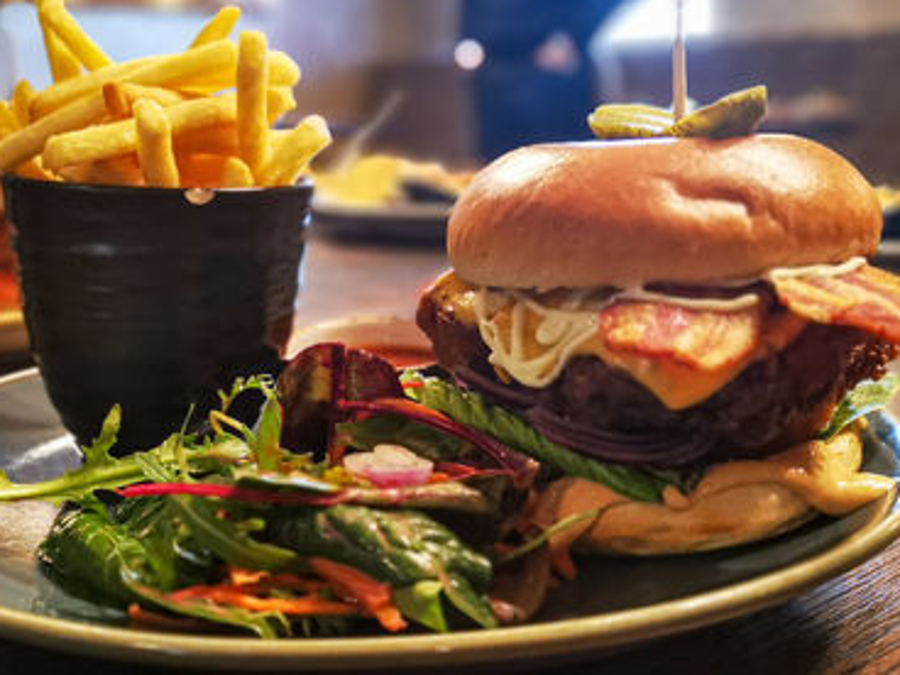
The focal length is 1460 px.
What is the distance between the camera and the top bun located at [659, 213]? -> About 35.4 centimetres
What is the length of the beef patty at its widest or tallest, whichever is longer? -> About 10.9 centimetres
real length of the top bun located at [659, 213]? -> About 10.7 centimetres
